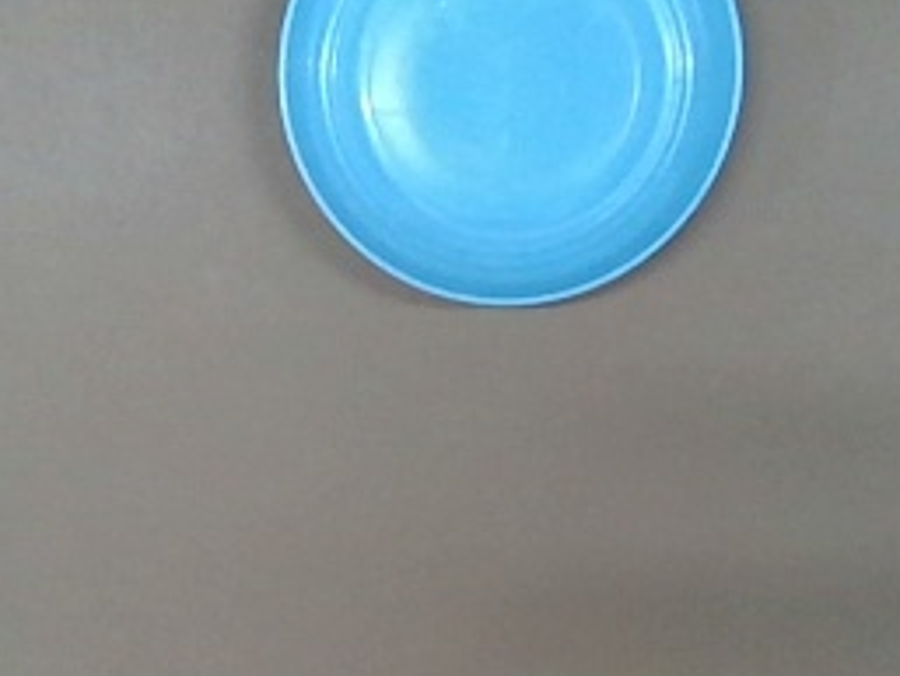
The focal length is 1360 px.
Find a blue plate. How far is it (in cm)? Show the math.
Location: (513, 71)
Edge pixels: (278, 70), (744, 70)
Apparent size = 744 - 278 = 466 px
Actual size ~ 20.1 cm
Distance from the camera = focal length * actual size / apparent size = 1360 * 20.1 / 466 = 58.7 cm
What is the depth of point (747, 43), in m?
0.605
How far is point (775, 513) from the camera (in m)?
0.634
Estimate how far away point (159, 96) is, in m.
0.620
